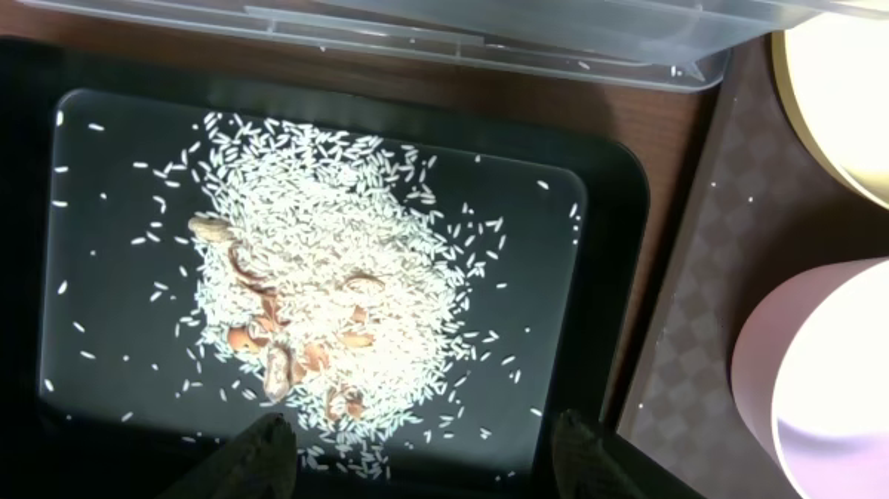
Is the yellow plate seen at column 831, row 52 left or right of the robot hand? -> right
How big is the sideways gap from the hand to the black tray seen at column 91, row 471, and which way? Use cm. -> 15.1 centimetres left
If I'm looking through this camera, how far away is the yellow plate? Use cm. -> 21.0 centimetres
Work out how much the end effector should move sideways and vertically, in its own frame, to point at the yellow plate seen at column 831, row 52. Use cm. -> 18.3 centimetres right / 6.5 centimetres up
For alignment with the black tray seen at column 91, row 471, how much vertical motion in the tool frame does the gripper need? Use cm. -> 11.0 centimetres down
